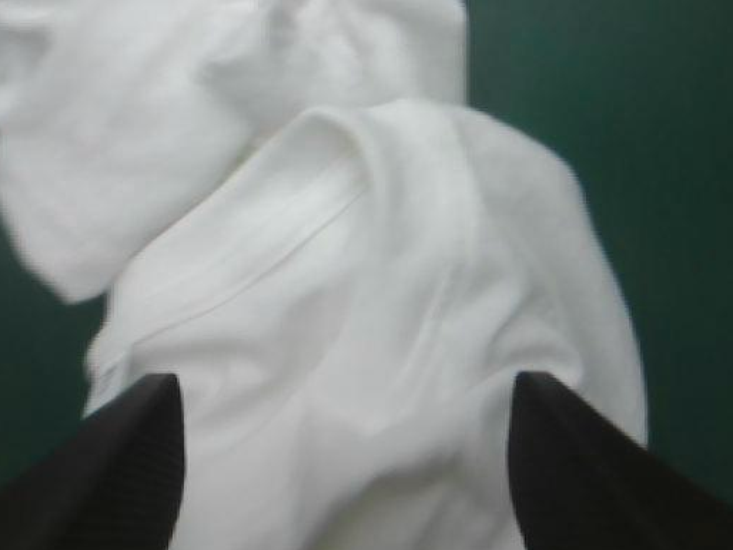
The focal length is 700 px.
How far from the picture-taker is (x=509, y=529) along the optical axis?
22.5 cm

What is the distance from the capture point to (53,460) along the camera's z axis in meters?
0.09

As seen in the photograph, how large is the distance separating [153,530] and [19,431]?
155 millimetres

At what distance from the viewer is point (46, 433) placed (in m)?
0.23

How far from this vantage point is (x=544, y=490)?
0.10 metres

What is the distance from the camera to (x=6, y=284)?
234 millimetres

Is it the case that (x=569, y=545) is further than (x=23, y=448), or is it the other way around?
(x=23, y=448)

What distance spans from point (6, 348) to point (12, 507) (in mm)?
177

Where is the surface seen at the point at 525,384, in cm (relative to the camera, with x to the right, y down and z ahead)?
(2.5, 1.7, 11.4)

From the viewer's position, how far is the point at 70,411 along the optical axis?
0.773 ft

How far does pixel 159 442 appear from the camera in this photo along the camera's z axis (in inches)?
4.15

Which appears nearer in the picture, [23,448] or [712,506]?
[712,506]

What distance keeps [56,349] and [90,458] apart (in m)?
0.16

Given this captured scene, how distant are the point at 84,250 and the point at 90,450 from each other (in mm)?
162

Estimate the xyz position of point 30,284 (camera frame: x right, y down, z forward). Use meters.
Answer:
(-0.112, 0.003, 0.235)

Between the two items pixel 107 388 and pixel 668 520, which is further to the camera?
pixel 107 388

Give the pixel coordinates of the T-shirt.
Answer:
(365, 288)

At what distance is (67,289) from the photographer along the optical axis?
23.5cm
